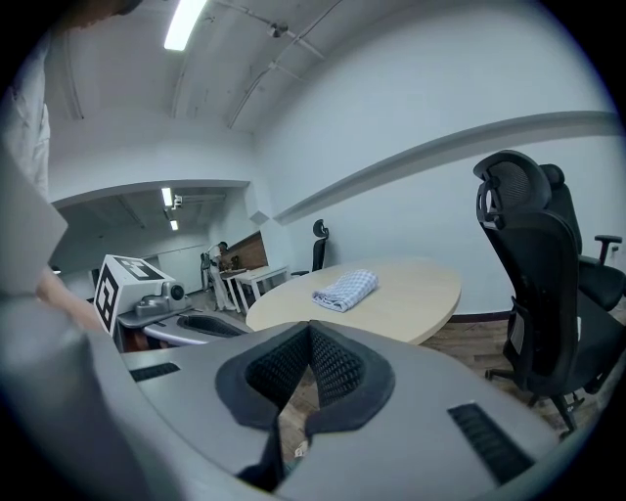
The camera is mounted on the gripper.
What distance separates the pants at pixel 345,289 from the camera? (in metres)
About 0.54 metres
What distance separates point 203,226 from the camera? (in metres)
About 5.26 metres
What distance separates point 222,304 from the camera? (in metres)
About 2.76 metres
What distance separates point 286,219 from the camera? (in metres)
About 2.16 metres
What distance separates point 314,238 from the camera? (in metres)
About 1.86 metres
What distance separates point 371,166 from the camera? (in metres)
About 1.11 metres
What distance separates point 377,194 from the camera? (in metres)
About 1.24 metres
